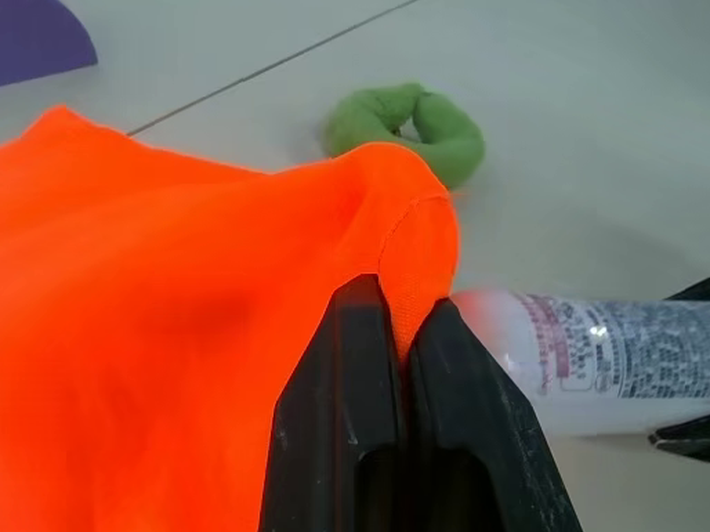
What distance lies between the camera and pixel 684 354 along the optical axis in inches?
5.58

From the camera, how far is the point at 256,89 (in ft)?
0.954

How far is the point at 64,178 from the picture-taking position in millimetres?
178

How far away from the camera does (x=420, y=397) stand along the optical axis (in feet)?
0.217

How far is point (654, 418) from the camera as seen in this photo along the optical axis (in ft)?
0.477

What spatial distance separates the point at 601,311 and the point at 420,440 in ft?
0.324

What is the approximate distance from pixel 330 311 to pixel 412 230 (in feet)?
0.070

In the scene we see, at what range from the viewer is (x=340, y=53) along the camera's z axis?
33.0 centimetres

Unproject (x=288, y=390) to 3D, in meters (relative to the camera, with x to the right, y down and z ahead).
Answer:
(-0.008, 0.016, 0.068)

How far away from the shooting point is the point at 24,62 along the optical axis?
0.256 m

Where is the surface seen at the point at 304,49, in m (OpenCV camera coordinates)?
(-0.031, -0.132, 0.326)

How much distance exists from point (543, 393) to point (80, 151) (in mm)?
168

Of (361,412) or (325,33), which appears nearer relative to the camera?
(361,412)

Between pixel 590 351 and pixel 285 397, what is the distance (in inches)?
3.77

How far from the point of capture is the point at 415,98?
0.263 metres

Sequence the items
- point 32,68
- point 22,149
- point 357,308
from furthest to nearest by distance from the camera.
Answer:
point 32,68, point 22,149, point 357,308

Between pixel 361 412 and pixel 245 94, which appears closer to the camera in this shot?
pixel 361 412

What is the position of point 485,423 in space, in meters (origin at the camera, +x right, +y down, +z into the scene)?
(0.015, 0.018, 0.063)

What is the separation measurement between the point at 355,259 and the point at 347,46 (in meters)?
0.276

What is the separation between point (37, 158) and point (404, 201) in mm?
149

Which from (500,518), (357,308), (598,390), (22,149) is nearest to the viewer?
(500,518)

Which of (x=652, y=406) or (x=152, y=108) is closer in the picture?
(x=652, y=406)

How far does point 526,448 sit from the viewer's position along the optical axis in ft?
0.203
